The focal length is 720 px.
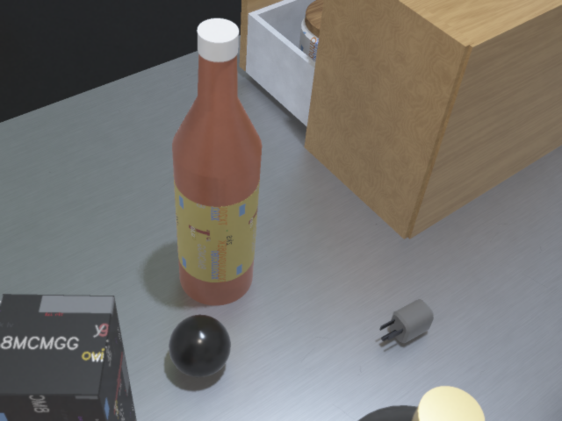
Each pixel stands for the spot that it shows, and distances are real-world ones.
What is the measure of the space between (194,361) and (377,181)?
0.29m

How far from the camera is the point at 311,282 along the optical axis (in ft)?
2.46

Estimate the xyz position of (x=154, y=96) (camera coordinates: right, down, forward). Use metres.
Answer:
(-0.163, -0.148, 0.927)

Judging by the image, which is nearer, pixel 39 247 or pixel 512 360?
pixel 512 360

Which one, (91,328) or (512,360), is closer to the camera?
(91,328)

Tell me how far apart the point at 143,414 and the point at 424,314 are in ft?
0.92

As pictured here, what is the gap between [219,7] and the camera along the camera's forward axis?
222.5cm

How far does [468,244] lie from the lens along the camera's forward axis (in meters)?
0.80

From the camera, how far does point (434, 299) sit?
2.447 feet

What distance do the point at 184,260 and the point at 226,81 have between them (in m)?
0.21

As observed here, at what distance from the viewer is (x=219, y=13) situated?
2.20 metres

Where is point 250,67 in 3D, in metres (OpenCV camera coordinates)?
(-0.040, -0.188, 0.941)

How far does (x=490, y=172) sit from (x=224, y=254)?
34.5cm

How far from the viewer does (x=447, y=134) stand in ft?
2.24

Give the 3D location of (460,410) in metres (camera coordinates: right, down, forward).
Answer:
(0.081, 0.091, 0.324)

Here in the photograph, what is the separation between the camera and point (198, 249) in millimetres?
657

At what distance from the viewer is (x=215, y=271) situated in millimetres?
678

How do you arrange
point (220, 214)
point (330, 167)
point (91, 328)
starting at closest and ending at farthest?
point (91, 328) < point (220, 214) < point (330, 167)

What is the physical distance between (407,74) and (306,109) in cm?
22.0

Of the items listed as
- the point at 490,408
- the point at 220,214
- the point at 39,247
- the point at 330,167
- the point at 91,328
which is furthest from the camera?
the point at 330,167

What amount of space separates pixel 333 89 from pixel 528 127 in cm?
22.6

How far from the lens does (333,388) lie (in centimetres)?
67.0
